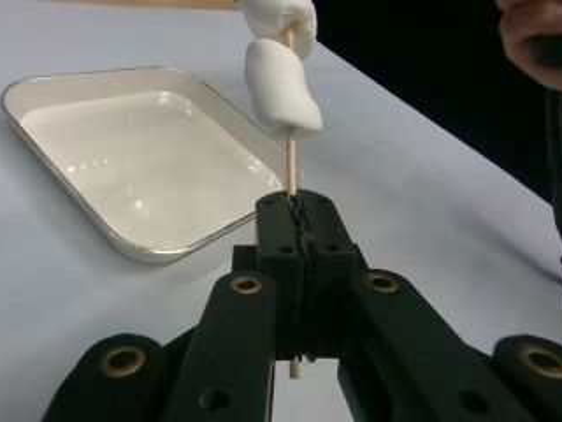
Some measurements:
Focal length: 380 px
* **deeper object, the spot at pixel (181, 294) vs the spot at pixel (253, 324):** spot at pixel (181, 294)
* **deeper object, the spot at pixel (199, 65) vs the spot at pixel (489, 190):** spot at pixel (489, 190)
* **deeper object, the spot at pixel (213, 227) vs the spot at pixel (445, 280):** spot at pixel (445, 280)
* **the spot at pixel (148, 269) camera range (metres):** 0.187
